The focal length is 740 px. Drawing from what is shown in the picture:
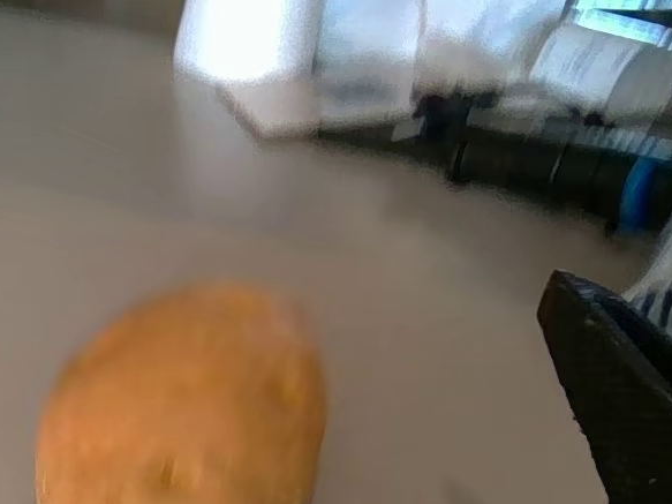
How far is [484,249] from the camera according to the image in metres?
0.339

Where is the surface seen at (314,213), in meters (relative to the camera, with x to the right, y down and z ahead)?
(-0.012, -0.017, 0.345)

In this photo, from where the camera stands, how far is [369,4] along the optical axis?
53.1 cm

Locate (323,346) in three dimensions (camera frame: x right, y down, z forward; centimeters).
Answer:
(-0.5, 3.2, 25.4)

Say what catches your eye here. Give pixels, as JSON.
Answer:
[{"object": "potato", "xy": [181, 457]}]

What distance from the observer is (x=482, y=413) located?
0.784ft

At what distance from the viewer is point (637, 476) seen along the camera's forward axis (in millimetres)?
102

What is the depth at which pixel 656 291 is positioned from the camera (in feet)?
0.757

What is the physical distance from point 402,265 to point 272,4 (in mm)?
252

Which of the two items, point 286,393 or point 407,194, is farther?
point 407,194

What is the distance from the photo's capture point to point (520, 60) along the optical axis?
19.65 inches

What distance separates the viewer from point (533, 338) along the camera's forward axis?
0.283 m

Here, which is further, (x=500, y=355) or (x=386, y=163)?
(x=386, y=163)

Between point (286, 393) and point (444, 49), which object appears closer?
point (286, 393)

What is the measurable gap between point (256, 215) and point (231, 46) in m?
0.202

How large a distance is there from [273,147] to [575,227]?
156 millimetres

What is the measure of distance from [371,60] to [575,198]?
221mm

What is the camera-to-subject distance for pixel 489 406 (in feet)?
0.794
